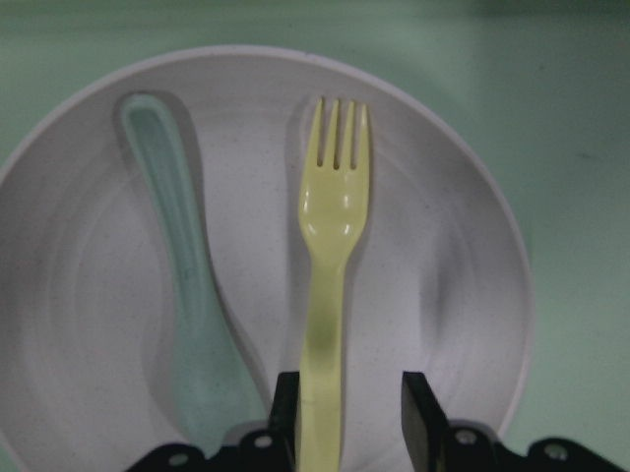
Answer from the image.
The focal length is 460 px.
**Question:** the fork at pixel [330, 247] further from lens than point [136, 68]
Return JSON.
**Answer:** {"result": true}

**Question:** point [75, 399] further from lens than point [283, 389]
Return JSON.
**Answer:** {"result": true}

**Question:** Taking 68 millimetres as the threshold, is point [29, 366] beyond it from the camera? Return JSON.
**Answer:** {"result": true}

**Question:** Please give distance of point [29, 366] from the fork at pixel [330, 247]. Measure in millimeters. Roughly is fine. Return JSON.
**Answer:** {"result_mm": 120}

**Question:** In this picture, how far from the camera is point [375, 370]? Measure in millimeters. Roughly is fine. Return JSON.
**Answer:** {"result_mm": 187}

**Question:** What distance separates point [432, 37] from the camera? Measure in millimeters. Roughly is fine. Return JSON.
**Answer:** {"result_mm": 163}

